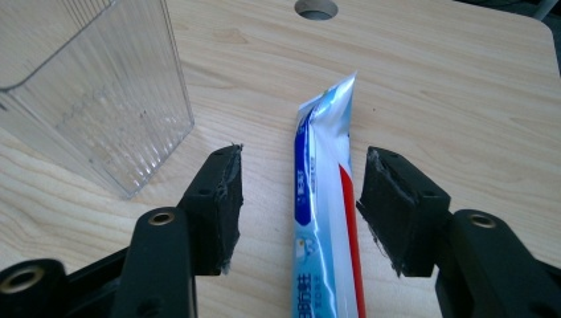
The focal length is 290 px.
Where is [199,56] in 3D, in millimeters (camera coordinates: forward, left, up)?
(275, 77, 98)

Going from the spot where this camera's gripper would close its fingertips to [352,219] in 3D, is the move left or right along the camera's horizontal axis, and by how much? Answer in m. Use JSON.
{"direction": "right", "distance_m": 0.032}

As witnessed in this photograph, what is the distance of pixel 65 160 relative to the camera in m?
0.178

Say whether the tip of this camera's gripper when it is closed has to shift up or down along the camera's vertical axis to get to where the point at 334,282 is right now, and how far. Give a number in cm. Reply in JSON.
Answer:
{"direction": "down", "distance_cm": 5.1}

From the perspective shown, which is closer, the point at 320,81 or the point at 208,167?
the point at 208,167

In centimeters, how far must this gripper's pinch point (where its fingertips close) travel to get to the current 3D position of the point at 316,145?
6.8

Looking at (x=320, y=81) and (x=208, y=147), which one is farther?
(x=320, y=81)

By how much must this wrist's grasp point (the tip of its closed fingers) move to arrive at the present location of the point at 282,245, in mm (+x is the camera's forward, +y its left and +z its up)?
(68, 7, -48)

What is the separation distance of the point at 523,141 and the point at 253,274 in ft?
0.770

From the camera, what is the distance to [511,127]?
0.237 meters

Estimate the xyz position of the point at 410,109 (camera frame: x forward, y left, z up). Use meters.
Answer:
(0.245, -0.112, 0.042)

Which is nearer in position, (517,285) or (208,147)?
(517,285)

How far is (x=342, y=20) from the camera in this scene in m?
0.313

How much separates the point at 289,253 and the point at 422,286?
8.2cm

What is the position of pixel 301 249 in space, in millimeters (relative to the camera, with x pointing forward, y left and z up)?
(145, -11, -46)

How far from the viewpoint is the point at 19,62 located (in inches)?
7.52

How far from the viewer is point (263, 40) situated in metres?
0.290

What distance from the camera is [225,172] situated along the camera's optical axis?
0.282ft

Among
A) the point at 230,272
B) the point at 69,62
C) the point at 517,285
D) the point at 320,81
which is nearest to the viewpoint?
the point at 517,285

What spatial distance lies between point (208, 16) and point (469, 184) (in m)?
0.294

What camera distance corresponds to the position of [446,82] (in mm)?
264

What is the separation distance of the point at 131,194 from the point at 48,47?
121 millimetres

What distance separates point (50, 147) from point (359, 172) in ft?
0.635

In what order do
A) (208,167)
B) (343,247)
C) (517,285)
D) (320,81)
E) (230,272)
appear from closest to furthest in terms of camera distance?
(517,285)
(208,167)
(343,247)
(230,272)
(320,81)

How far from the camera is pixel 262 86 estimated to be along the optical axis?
0.837 ft

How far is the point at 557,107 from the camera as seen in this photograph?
0.250 metres

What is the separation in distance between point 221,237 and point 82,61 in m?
0.101
